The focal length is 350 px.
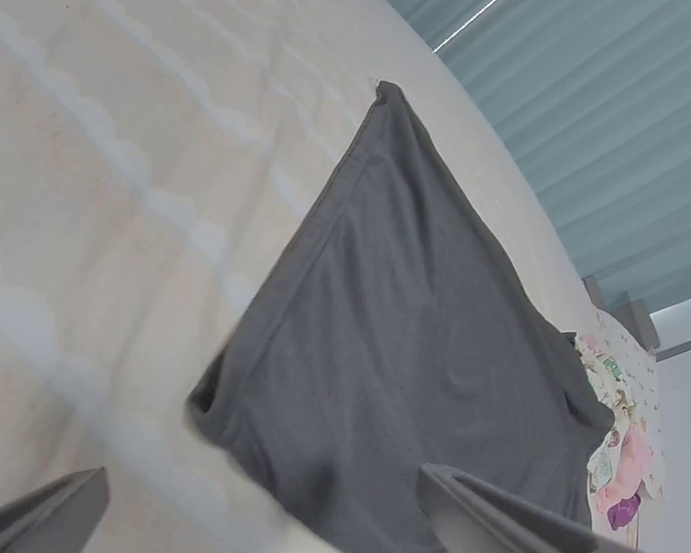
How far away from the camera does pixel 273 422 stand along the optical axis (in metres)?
0.125

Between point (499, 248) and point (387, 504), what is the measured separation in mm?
350

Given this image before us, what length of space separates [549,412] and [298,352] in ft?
1.285

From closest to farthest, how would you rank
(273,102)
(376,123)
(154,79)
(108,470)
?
(108,470) → (154,79) → (273,102) → (376,123)

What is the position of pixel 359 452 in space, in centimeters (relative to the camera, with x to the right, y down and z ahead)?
(0.9, 8.0, 15.1)

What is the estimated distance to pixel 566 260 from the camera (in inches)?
47.52

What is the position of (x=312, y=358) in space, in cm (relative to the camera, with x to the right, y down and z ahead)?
(-1.4, 3.7, 15.6)

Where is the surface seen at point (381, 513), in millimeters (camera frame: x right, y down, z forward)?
(22, 110, 147)

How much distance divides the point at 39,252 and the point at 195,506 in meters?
0.104

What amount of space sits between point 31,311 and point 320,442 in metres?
0.121

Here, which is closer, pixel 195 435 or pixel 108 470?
pixel 108 470

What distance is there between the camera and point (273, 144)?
8.09 inches

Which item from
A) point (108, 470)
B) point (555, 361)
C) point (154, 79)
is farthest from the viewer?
point (555, 361)

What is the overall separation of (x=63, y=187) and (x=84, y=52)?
9.2cm

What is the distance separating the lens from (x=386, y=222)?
0.855 feet

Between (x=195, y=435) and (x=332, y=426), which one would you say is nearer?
(x=195, y=435)

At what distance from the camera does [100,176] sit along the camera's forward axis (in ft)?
0.379

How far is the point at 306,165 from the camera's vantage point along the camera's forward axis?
0.731ft

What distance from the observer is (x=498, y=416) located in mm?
280

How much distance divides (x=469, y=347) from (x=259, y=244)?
0.198 meters

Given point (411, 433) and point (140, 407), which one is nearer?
point (140, 407)

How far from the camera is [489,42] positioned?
1306 millimetres

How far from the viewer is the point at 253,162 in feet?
0.608
